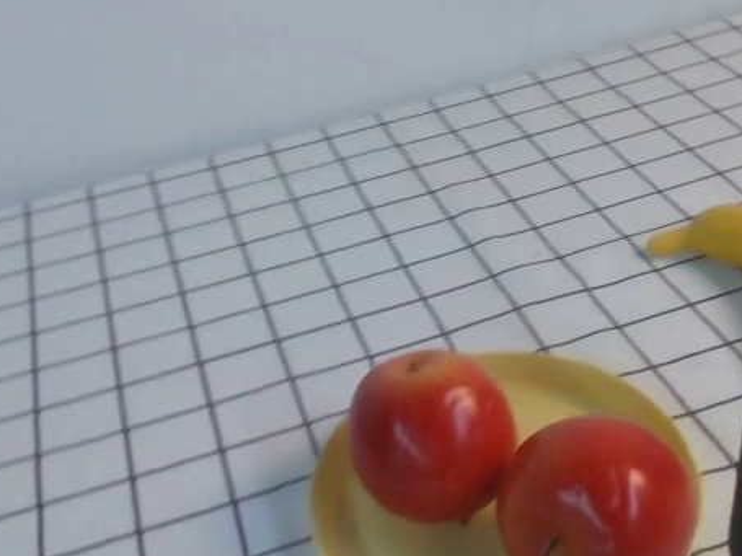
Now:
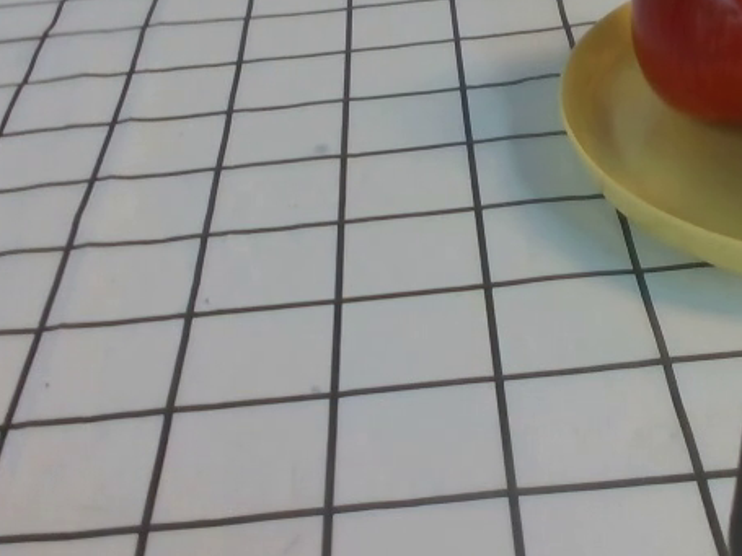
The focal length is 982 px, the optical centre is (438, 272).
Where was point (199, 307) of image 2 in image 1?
out of view
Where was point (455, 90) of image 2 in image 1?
[229, 505]
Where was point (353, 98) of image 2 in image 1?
[145, 529]
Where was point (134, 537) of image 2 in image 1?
out of view
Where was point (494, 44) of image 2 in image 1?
[254, 450]
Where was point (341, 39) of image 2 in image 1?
[123, 466]
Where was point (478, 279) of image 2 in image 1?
out of view
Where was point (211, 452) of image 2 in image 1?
out of view
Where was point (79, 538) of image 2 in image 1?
out of view
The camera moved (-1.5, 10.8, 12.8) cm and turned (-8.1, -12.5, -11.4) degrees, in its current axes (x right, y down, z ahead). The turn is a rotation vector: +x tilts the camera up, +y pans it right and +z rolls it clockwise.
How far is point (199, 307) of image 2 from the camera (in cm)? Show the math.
Same point in image 1: out of view, so can't triangulate
Depth by eye ≈ 32.2 cm
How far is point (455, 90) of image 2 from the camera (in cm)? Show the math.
Same point in image 1: (229, 505)
Lens distortion: small
With the camera's turn undone = (229, 505) rotated by (8.1, 12.5, 11.4) degrees = (421, 336)
Parallax in y = 336 - 90 = 246 px
Pixels from centre = 336 - 272 = 64 px
Depth = (focal length × move down - pixels from centre × move ahead) / parallax = (982 × 10.8 - 64 × 12.8) / 246 = (10605.6 - 819.2) / 246 = 9786.4 / 246 = 39.8 cm
